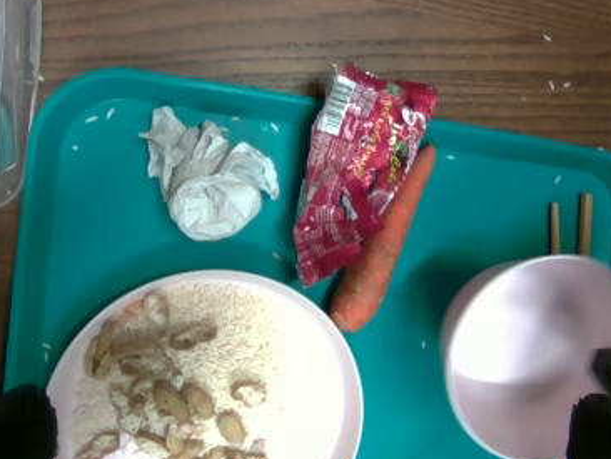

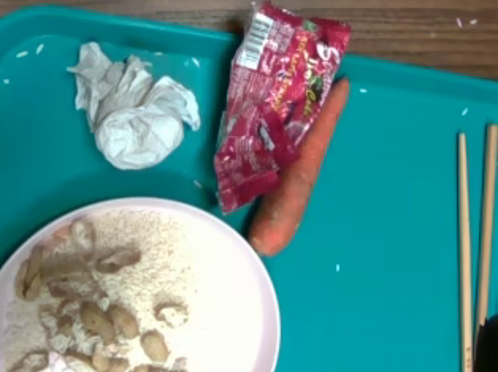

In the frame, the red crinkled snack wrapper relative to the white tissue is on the right.
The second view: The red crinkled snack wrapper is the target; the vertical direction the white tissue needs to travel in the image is up.
